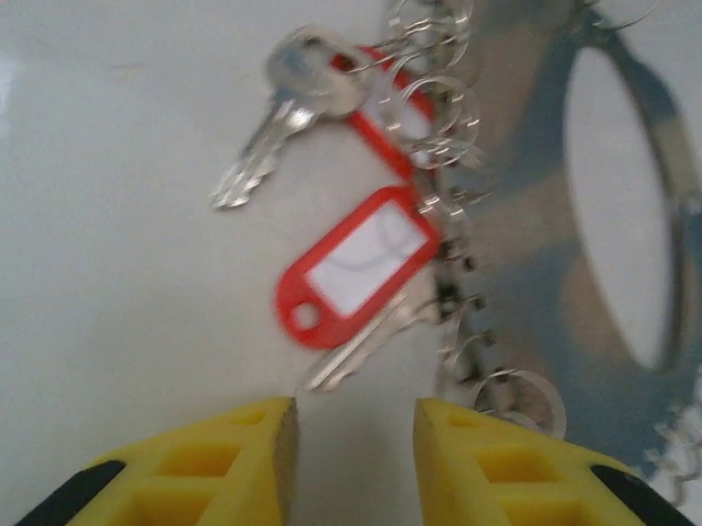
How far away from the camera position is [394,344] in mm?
107

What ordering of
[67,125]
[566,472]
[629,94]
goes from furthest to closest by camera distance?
1. [629,94]
2. [67,125]
3. [566,472]

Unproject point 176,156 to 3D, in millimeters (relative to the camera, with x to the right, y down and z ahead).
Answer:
(-38, -23, 94)

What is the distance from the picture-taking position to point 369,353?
104mm

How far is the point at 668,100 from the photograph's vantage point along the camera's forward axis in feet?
0.551

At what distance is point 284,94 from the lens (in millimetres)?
105

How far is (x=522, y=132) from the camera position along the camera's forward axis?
0.441ft

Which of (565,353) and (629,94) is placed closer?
(565,353)

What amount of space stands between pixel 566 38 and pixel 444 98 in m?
0.065

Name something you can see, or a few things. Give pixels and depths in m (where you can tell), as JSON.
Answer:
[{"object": "flat grey metal keyring", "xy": [614, 197]}, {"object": "red-tagged silver keys", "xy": [362, 263], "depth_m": 0.106}]

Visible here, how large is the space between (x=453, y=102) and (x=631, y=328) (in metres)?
0.094

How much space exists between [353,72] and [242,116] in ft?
0.105

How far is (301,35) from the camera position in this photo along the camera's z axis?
0.110 meters

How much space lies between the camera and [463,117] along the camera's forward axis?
0.409 ft

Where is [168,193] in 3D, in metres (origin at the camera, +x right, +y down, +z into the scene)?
(-0.039, -0.015, 0.092)

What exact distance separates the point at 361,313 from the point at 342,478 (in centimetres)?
3.7

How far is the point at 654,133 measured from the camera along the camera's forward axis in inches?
6.35

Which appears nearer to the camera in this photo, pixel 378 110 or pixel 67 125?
pixel 67 125
